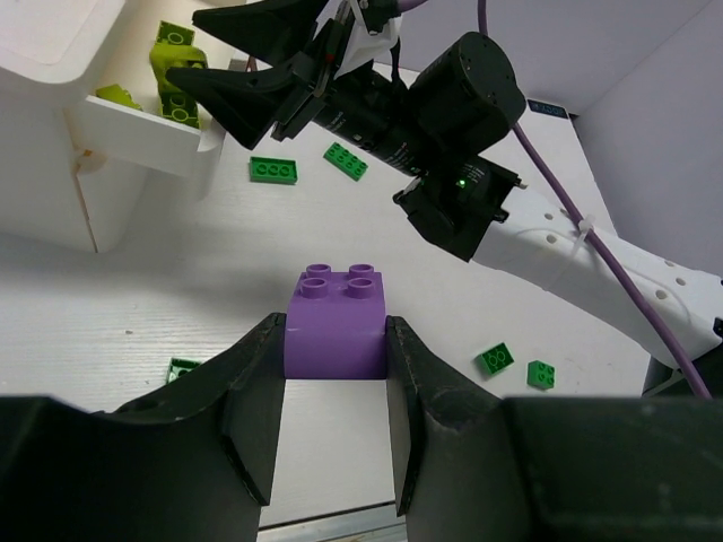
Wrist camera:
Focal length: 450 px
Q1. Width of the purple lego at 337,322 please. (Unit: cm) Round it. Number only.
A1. 3

